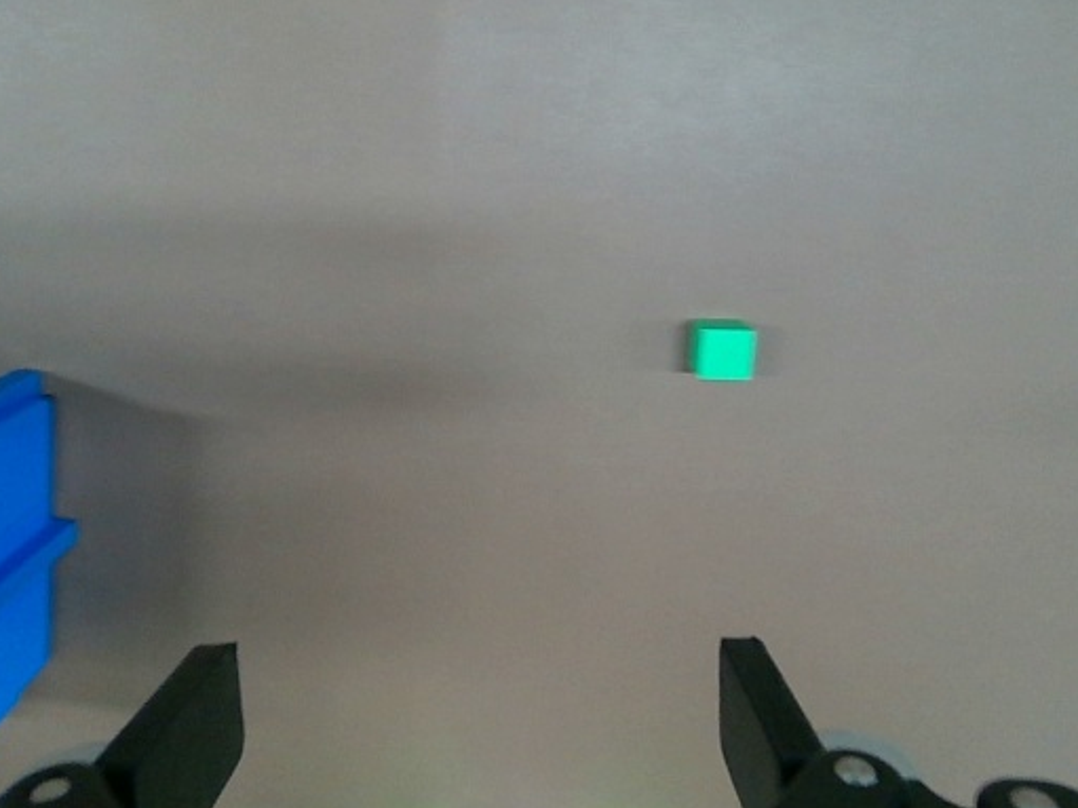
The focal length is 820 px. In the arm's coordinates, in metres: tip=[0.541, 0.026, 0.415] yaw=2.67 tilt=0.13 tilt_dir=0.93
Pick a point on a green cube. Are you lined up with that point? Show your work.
Green cube: at (724, 344)
Where the gripper would land: (526, 296)
Error right in the image ≈ 0.134 m
Error up in the image ≈ -0.029 m
Image right, in the arm's axes = (cos(yaw), sin(yaw)) = (cos(2.67), sin(2.67)) = (-0.891, 0.454)
Image up, in the arm's axes = (-sin(yaw), cos(yaw)) = (-0.454, -0.891)
Move = error right × image right + error up × image up = 0.134 × (-0.891, 0.454) + (-0.029) × (-0.454, -0.891) = (-0.106, 0.087) m
New position = tip + move = (0.541, 0.026) + (-0.106, 0.087) = (0.435, 0.113) m
Distance to move = √((-0.106)² + 0.087²) = 0.137 m
Lined up (within 0.02 m)? 0.137 ≥ 0.02, so no
